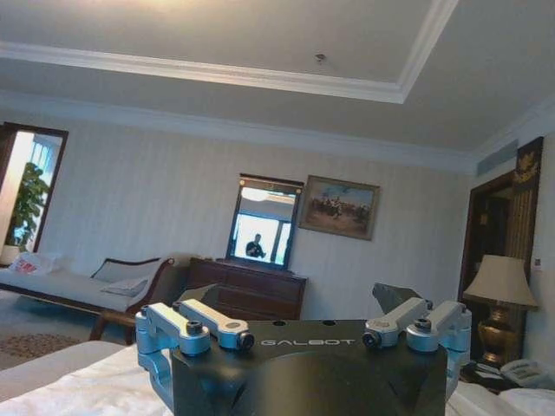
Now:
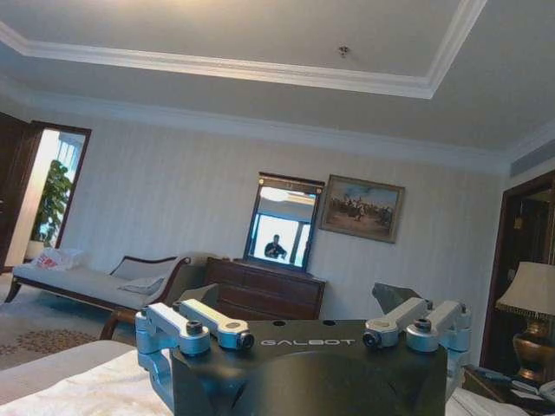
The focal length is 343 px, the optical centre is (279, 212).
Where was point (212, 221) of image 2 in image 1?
[194, 222]
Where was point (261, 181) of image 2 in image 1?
[242, 182]
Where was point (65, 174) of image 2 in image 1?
[40, 177]
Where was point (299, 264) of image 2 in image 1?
[280, 262]
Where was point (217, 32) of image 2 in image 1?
[197, 38]
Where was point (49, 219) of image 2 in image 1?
[24, 223]
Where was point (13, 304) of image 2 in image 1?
out of view
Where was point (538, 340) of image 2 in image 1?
[500, 326]
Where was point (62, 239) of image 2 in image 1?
[39, 243]
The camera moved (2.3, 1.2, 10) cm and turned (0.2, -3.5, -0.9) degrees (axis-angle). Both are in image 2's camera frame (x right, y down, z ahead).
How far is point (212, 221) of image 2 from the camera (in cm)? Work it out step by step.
Match in image 1: (194, 222)
Lens distortion: small
Without the rotation = (194, 222) rotated by (-0.2, 3.5, 0.9) degrees = (216, 222)
Parallax in x = 216 - 212 = 4 px, too small to triangulate
Depth by eye ≈ 386.4 cm
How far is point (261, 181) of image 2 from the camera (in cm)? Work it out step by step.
Match in image 1: (242, 182)
Lens distortion: small
Without the rotation = (242, 182) rotated by (-0.2, 3.5, 0.9) degrees = (264, 183)
Parallax in x = 264 - 261 = 3 px, too small to triangulate
Depth by eye ≈ 378.4 cm
